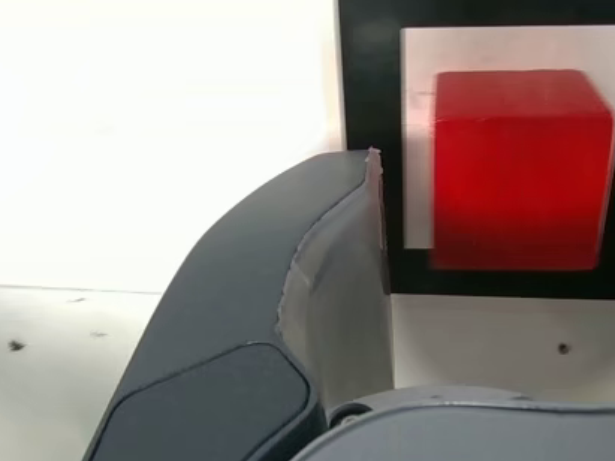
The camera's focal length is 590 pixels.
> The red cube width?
3.9 centimetres
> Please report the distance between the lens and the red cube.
13.0 centimetres
